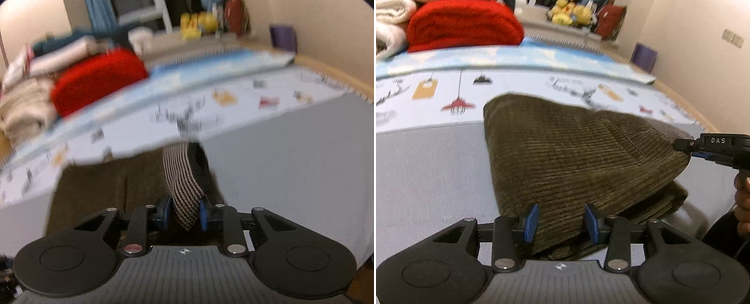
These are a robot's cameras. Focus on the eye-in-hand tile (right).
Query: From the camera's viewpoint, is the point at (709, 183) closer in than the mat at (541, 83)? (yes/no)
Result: yes
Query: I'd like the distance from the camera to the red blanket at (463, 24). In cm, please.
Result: around 60.5 centimeters
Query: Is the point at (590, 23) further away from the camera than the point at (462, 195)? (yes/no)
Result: yes
